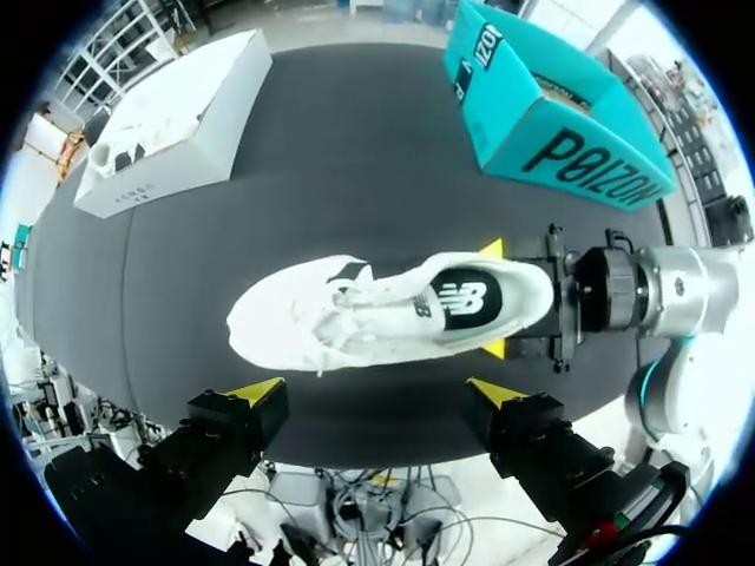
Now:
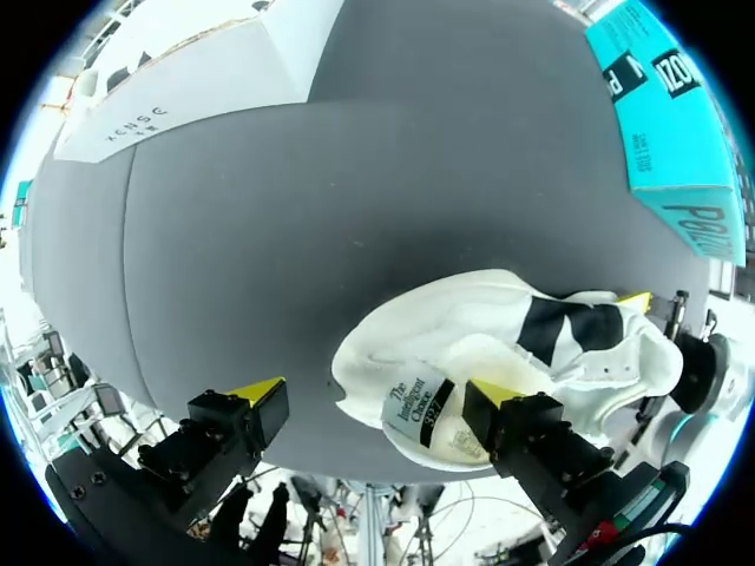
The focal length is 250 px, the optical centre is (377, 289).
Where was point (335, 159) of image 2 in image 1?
[243, 211]
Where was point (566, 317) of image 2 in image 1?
[370, 264]
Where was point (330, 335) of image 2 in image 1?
hidden
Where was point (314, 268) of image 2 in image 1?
[232, 275]
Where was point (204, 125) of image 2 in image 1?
[177, 197]
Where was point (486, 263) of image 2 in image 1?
[334, 255]
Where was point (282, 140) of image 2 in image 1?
[217, 204]
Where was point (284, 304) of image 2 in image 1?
[217, 300]
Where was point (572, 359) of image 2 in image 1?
[364, 283]
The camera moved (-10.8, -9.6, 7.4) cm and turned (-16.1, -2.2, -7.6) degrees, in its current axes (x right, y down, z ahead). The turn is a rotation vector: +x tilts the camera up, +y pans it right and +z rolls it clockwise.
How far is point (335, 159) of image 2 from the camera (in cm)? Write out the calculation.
In image 1: (243, 211)
Lens distortion: too large to triangulate
Estimated depth ≈ 15.9 cm
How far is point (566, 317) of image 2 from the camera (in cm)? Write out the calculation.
In image 1: (370, 264)
Lens distortion: too large to triangulate
Estimated depth ≈ 12.1 cm
